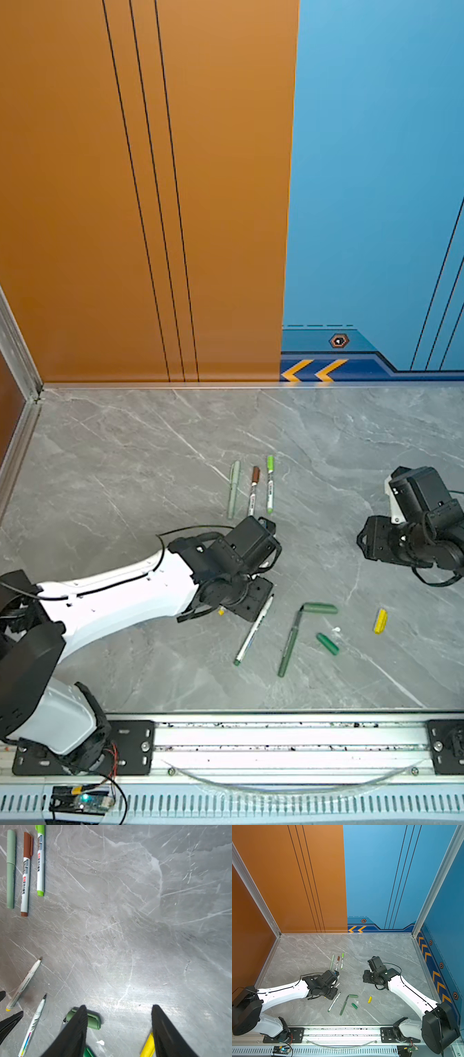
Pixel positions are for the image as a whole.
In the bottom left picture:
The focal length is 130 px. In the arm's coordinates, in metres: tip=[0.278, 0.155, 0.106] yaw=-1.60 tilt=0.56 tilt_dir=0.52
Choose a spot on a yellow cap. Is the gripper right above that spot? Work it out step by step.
Yellow cap: pixel (147, 1046)
Where the gripper would land: (141, 976)
Gap right in the picture ≈ 0.010 m
Gap up in the picture ≈ -0.085 m
Picture right, in the arm's axes = (cos(yaw), sin(yaw)) = (cos(-1.60), sin(-1.60)) = (-0.029, -1.000)
Picture up, in the arm's axes = (-sin(yaw), cos(yaw)) = (1.000, -0.029)
Move = gap right × picture right + gap up × picture up = 0.010 × (-0.029, -1.000) + (-0.085) × (1.000, -0.029) = (-0.085, -0.008) m
New position = tip + move = (0.278, 0.155) + (-0.085, -0.008) = (0.193, 0.147) m
Distance to move = √((-0.085)² + (-0.008)²) = 0.085 m
Lined up (within 0.02 m)? 0.085 ≥ 0.02, so no
